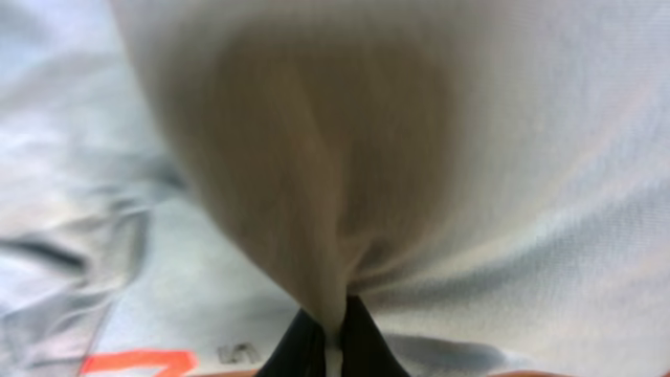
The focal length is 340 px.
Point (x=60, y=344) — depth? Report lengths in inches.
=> The depth is 5.5 in.
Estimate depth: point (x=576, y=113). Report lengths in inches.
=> Roughly 4.3 in from the viewpoint.
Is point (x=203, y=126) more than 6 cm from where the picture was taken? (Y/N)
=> Y.
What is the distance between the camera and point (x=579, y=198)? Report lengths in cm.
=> Roughly 12.0 cm.
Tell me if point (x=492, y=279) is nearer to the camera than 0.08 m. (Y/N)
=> N.
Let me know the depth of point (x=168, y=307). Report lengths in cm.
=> The depth is 13.4 cm.
